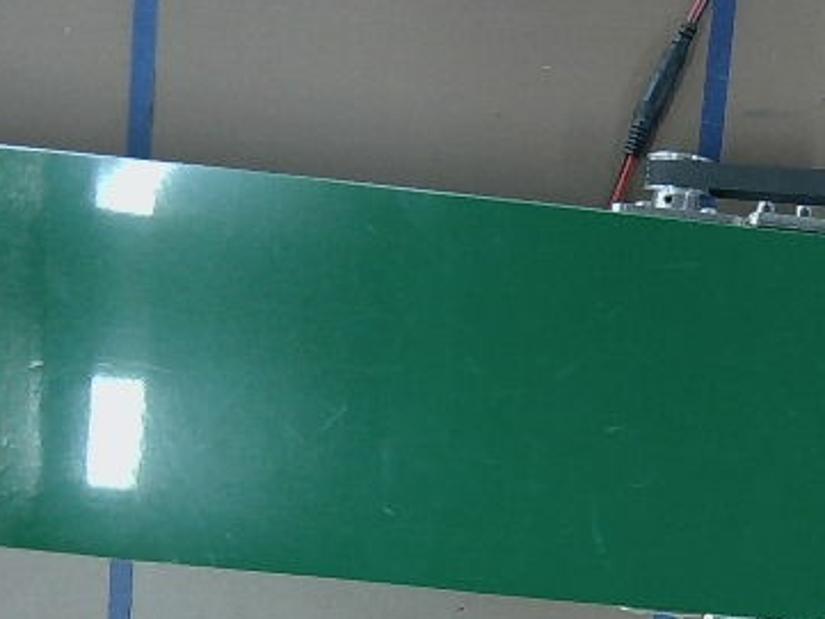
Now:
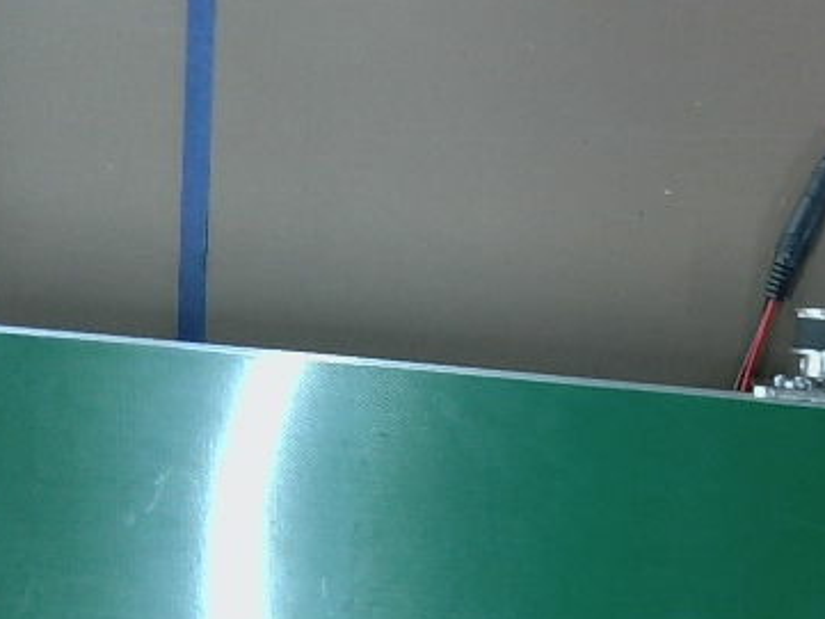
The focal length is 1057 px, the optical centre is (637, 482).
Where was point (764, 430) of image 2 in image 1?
[618, 236]
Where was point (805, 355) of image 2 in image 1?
[655, 189]
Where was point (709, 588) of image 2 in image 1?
[575, 363]
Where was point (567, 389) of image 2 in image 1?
[463, 200]
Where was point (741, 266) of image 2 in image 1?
[605, 129]
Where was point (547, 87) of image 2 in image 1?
out of view
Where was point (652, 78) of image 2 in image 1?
out of view
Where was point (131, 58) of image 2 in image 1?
out of view
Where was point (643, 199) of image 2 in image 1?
[525, 72]
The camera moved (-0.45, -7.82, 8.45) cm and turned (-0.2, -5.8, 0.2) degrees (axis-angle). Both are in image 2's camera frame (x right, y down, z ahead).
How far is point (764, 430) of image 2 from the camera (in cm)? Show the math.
Match in image 1: (618, 236)
Lens distortion: small
With the camera's turn undone = (618, 236) rotated by (0.2, 5.8, -0.2) degrees = (724, 231)
Parallax in y = 231 - 430 = -199 px
Pixels from centre = 231 - 482 = -251 px
Depth = (focal length * move down - pixels from centre * move ahead) / parallax = (1057 * (-7.82) - (-251) * 8.45) / (-199) = (-8265.74 - (-2120.95)) / (-199) = -6144.79 / (-199) = 30.9 cm
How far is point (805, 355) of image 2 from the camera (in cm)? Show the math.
Match in image 1: (655, 189)
Lens distortion: small
With the camera's turn undone = (655, 189) rotated by (0.2, 5.8, -0.2) degrees = (762, 183)
Parallax in y = 183 - 355 = -172 px
Pixels from centre = 183 - 482 = -299 px
Depth = (focal length * move down - pixels from centre * move ahead) / parallax = (1057 * (-7.82) - (-299) * 8.45) / (-172) = (-8265.74 - (-2526.55)) / (-172) = -5739.19 / (-172) = 33.4 cm
